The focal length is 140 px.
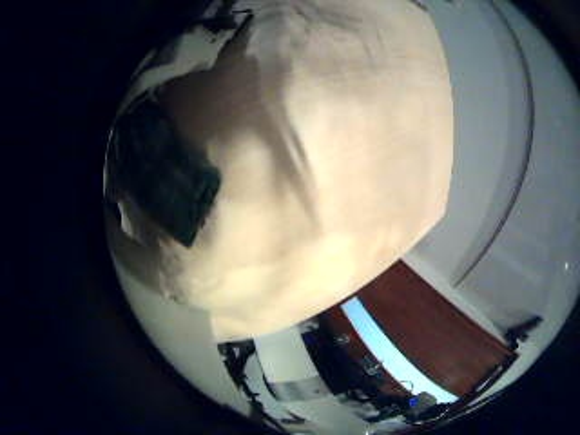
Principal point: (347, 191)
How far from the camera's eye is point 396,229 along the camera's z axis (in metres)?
0.137

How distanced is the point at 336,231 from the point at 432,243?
3.816 ft

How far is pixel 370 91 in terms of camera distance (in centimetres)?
6.9

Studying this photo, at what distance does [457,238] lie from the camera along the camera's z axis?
707mm

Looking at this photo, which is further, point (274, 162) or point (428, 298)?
point (428, 298)

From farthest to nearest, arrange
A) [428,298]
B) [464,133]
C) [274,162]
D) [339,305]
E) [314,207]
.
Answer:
[339,305] > [428,298] > [464,133] > [314,207] > [274,162]

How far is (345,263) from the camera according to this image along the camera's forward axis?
0.116 metres

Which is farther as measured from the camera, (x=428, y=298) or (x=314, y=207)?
(x=428, y=298)

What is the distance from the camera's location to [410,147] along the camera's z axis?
0.103 meters

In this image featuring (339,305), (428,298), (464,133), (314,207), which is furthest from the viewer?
(339,305)

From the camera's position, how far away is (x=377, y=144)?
86mm

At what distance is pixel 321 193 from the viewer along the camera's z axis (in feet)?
0.259

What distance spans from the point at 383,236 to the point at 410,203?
0.144ft

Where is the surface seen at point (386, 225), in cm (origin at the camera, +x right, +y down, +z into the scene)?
(3.7, 3.2, 12.6)

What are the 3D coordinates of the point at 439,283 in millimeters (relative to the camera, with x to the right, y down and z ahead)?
(859, 867, 968)

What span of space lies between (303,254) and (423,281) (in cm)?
154.9

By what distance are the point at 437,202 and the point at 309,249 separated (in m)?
0.180

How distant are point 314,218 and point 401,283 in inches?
61.78

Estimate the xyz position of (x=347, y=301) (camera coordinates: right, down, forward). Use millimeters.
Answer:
(-15, 1188, 1217)

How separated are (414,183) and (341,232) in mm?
83

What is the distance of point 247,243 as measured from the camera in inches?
2.57

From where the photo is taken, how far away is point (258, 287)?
0.079 m

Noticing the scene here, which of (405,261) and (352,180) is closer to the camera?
(352,180)
